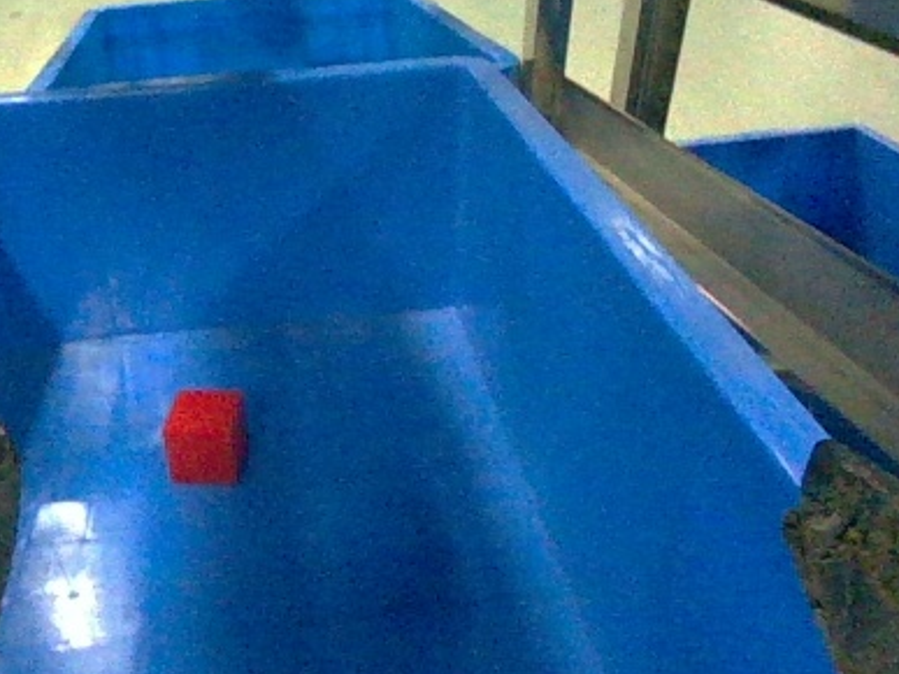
Prompt: How far left or right should I steer the arm to line up with the red block (centimetres)? No need to be exact.
Response: From here, 7 cm left.

Prompt: What is the depth gap between the gripper fingertips and the red block, along the approach direction only (centimetres)? No need to be exact.
Response: That'd be 29 cm.

